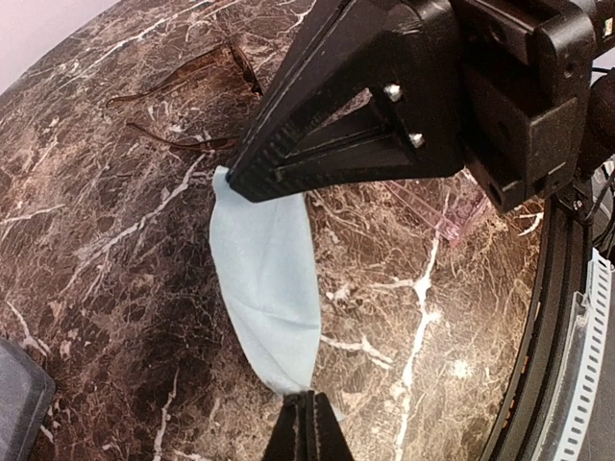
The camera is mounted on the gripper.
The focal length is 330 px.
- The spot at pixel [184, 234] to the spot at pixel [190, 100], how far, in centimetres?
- Close to 15.5 cm.
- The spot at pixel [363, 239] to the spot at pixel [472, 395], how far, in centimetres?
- Close to 15.8 cm.
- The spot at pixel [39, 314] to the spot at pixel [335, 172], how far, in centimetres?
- Close to 26.7 cm.
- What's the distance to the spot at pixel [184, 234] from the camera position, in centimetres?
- 25.3 cm or so.
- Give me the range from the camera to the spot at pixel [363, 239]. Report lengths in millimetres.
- The depth is 264 mm.
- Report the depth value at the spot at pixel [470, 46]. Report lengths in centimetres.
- It's 6.7 cm away.
